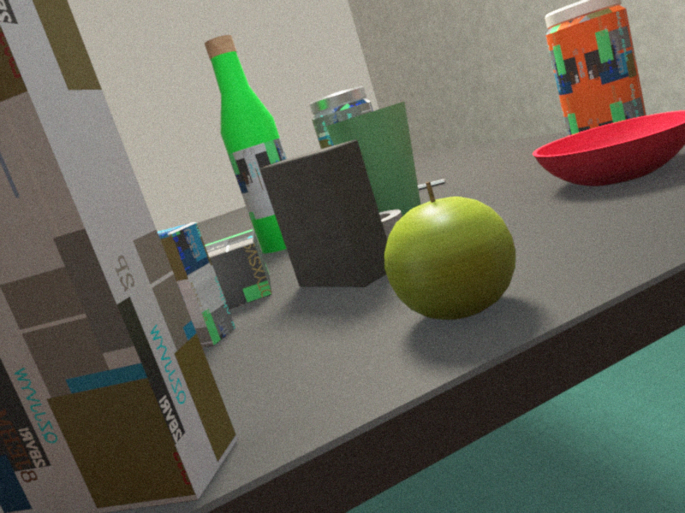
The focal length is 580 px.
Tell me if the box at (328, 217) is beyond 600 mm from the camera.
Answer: No.
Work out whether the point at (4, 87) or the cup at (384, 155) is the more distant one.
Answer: The cup at (384, 155).
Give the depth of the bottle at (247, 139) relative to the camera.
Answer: 610 mm.
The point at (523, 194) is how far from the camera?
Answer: 532 mm.
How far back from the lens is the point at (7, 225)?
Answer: 190 mm.
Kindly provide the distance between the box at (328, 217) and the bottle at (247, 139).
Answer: 247 mm.
